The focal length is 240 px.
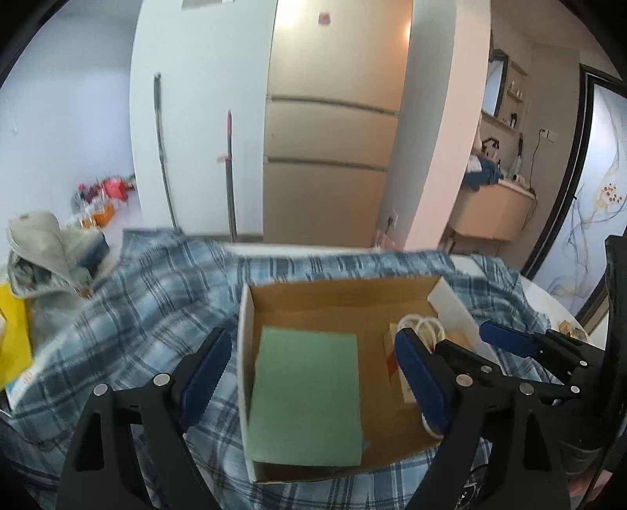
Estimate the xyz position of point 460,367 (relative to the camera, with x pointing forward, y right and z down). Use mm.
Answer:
(117, 89, 63)

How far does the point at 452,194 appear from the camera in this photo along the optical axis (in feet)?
3.634

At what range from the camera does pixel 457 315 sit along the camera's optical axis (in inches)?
9.74

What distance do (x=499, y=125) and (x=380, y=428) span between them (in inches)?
81.87

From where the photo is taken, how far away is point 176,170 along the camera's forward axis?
1.261m

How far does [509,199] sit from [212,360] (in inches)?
67.17

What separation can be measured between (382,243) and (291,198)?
27.68 inches

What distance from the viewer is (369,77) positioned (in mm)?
680

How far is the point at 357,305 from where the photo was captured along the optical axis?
27.3 centimetres

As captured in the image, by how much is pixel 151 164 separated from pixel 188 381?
1.654m

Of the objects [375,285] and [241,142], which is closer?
[375,285]

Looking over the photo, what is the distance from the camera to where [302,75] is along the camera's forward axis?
663 millimetres

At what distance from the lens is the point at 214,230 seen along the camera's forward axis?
156.1 centimetres

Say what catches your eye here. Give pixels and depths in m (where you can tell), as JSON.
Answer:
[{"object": "cable", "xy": [421, 326]}, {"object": "green cloth sheet", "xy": [308, 396], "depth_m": 0.136}, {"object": "cardboard box", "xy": [337, 292], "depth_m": 0.258}, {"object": "blue plaid shirt", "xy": [156, 297], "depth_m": 0.217}]

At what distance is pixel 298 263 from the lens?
1.080 ft

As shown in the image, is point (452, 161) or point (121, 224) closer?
point (452, 161)

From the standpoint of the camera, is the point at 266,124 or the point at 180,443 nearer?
the point at 180,443

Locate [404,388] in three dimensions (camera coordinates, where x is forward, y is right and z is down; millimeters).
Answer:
(178, 78, 107)
